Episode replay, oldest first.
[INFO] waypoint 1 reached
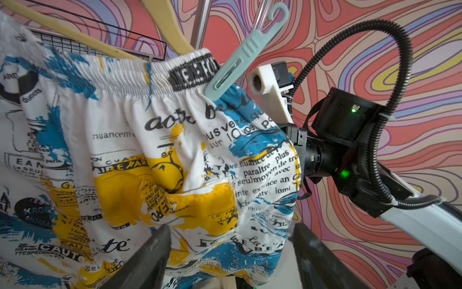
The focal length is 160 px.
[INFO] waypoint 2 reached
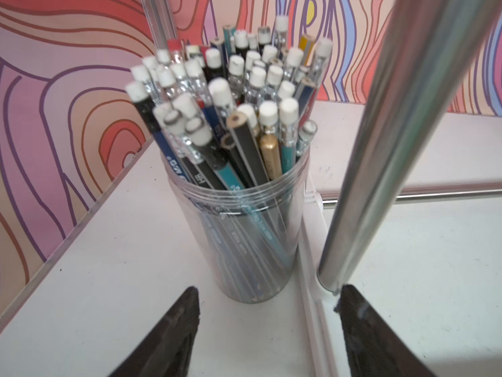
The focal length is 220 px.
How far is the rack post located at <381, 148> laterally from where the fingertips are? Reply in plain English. Lining my fingers up with the rack post located at <381, 148> takes a sideways move of 38 mm right.
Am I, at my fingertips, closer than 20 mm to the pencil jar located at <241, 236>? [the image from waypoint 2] Nope.
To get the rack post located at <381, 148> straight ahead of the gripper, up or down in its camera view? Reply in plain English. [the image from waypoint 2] In the wrist camera frame, the gripper points at the rack post located at <381, 148> by going up.
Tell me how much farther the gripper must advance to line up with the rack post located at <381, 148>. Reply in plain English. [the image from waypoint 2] The fingertips would draw level with the rack post located at <381, 148> after a forward move of 9 mm.
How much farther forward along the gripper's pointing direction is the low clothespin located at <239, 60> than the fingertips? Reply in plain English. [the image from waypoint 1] The gripper's remaining advance to be level with the low clothespin located at <239, 60> is 55 mm.
